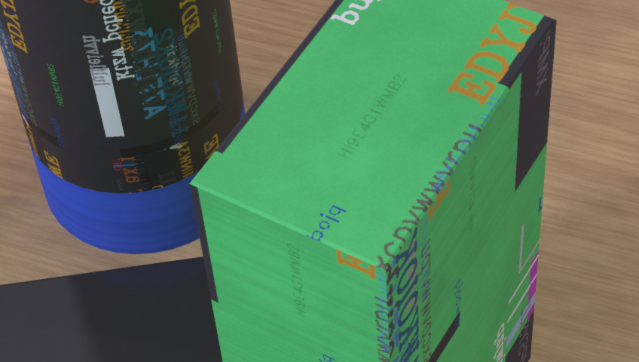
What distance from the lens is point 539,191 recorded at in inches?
21.83

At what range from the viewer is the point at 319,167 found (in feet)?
1.522

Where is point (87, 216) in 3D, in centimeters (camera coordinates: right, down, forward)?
(-9.2, 1.4, 66.8)

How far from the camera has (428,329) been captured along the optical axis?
499 millimetres

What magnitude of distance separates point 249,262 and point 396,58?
7.3cm

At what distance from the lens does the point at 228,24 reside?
63.1 cm

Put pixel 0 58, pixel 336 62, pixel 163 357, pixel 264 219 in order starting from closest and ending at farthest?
pixel 264 219
pixel 336 62
pixel 163 357
pixel 0 58

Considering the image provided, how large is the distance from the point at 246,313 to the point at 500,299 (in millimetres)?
103

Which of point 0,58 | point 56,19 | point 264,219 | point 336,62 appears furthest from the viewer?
point 0,58

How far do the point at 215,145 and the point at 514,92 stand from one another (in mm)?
195

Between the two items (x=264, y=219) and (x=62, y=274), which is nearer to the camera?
(x=264, y=219)

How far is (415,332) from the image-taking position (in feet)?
1.602

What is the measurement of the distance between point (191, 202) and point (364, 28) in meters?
0.188

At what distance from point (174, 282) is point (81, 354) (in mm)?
47

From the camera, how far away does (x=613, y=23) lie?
745mm

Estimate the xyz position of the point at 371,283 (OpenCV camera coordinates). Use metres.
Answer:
(0.014, 0.027, 0.450)

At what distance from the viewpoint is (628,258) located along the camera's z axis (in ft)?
2.183

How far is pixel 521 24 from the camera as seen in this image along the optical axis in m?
0.494

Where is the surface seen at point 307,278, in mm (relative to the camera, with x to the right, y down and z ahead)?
(-3, 27, 467)

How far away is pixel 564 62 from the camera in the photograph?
28.83 inches

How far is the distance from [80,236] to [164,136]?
78 millimetres

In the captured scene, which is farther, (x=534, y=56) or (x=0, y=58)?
(x=0, y=58)
